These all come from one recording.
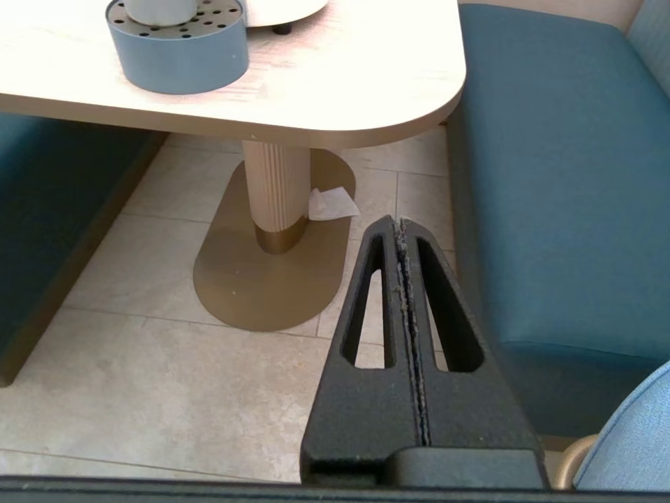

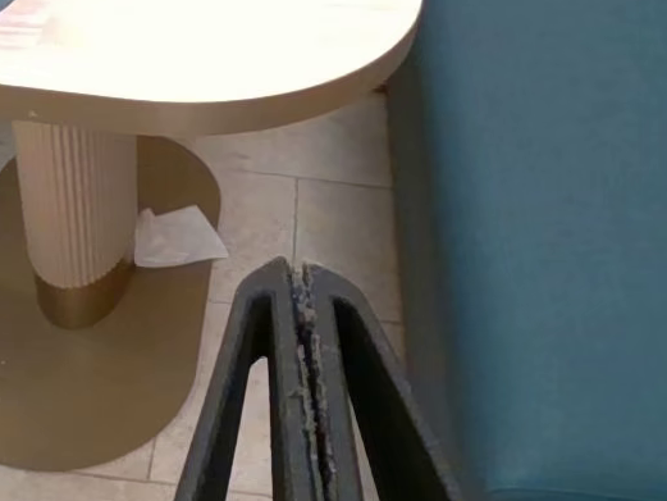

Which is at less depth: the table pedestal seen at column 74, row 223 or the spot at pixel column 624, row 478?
The spot at pixel column 624, row 478, by the look of it.
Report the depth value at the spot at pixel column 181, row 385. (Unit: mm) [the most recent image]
I'd say 1097 millimetres.
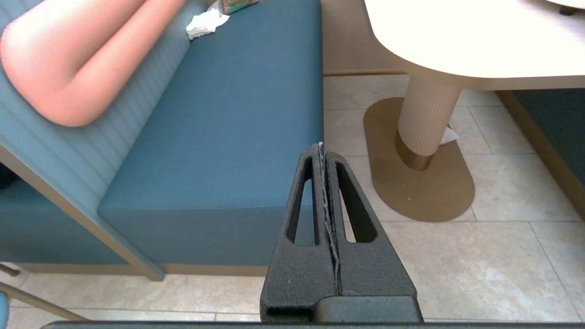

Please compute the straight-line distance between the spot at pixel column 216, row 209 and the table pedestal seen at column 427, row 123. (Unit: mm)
~769 millimetres
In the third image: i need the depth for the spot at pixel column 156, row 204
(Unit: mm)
Approximately 643 millimetres.
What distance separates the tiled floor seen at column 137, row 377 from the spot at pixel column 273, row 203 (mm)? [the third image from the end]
About 482 millimetres, straight-line.
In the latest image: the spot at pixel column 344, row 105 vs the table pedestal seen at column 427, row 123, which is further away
My answer is the spot at pixel column 344, row 105.
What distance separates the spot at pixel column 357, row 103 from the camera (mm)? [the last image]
Estimated at 1454 millimetres.
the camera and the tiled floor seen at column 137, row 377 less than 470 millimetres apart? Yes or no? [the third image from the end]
No.
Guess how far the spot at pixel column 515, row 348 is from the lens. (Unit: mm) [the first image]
618 millimetres or so.
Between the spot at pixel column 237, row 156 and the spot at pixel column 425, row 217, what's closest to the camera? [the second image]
The spot at pixel column 425, row 217 is closer.
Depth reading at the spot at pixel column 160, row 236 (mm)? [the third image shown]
That's 733 millimetres.
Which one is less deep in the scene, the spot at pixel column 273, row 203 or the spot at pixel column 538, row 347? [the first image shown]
It looks like the spot at pixel column 538, row 347 is nearer.
